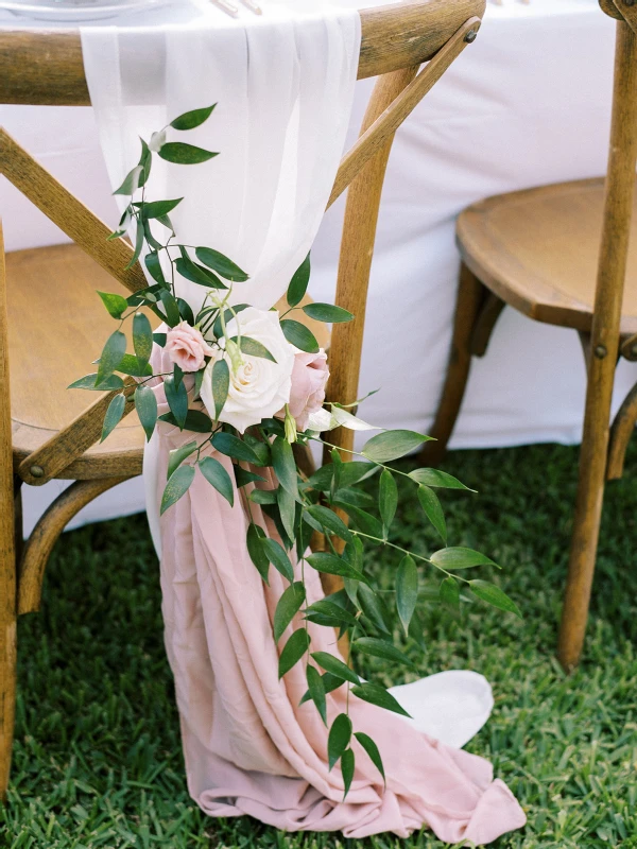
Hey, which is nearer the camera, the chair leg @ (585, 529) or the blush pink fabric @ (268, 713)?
the blush pink fabric

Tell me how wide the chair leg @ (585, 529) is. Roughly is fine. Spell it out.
three centimetres

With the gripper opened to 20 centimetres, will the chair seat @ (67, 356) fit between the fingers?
nope

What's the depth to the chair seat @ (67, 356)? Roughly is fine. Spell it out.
one hundred seventy-four centimetres

